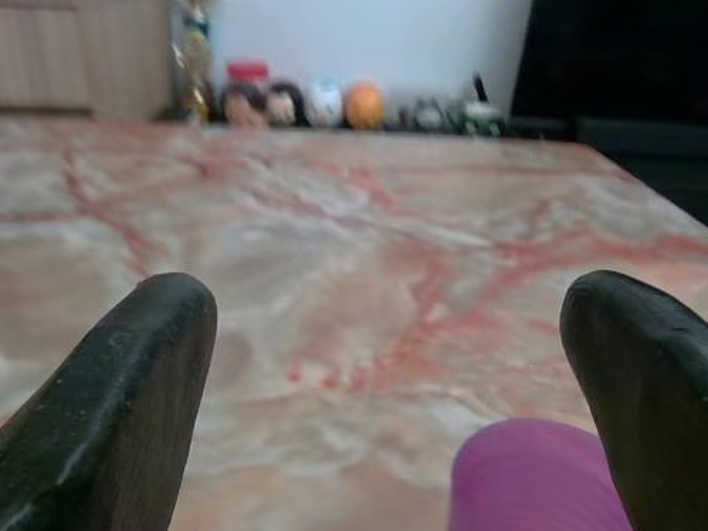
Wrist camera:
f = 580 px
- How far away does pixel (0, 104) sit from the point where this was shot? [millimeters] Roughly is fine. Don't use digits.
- nine hundred thirty-four millimetres
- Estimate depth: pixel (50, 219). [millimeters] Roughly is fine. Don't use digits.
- five hundred fifty-seven millimetres
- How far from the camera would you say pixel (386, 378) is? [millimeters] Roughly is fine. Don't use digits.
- three hundred seventy-three millimetres
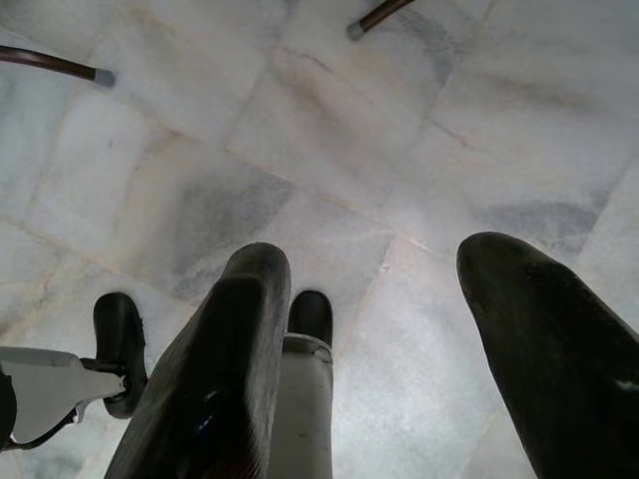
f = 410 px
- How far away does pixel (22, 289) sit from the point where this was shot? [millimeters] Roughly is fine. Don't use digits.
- six hundred sixty-six millimetres
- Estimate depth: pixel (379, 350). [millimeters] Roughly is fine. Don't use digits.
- six hundred fifty-four millimetres
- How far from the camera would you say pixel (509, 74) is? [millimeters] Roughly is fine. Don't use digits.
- six hundred seventy-four millimetres
